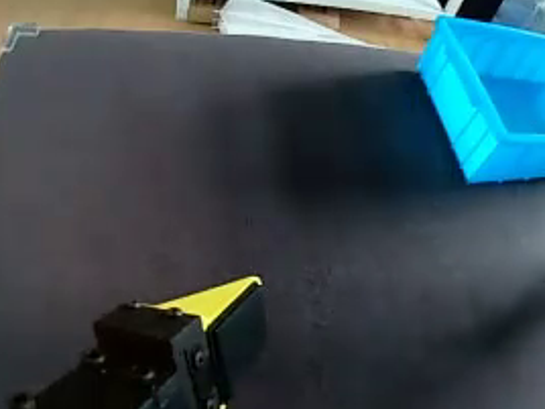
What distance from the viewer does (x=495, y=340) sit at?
0.928 feet

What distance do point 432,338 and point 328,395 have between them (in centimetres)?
8.7

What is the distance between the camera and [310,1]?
4.997 feet

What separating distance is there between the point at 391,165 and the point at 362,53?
152 millimetres

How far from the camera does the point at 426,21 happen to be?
1780mm

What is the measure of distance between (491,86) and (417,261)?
0.853 feet

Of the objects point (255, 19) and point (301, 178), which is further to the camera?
point (255, 19)

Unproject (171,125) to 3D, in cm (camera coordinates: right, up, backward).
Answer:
(-8.7, 6.2, -35.1)

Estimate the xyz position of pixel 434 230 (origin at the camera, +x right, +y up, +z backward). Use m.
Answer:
(0.130, -0.024, -0.332)

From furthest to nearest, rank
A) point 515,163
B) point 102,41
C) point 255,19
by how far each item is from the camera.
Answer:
point 255,19, point 102,41, point 515,163

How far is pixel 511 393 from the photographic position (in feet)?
0.852

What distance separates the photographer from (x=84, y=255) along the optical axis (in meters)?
0.282

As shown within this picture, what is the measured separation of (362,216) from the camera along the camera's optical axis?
33.1 centimetres

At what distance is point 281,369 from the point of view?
0.263 meters

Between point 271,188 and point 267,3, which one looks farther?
point 267,3

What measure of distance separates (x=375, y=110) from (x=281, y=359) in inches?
9.77

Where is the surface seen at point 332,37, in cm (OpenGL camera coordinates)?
(20.3, 60.8, -147.9)

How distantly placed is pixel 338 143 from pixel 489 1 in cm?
177.0

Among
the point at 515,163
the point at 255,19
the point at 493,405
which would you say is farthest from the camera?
the point at 255,19

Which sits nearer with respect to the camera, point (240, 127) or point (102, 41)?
point (240, 127)

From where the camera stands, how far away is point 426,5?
1.618 metres

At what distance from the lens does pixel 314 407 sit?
0.823 ft

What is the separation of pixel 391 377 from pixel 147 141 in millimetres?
251
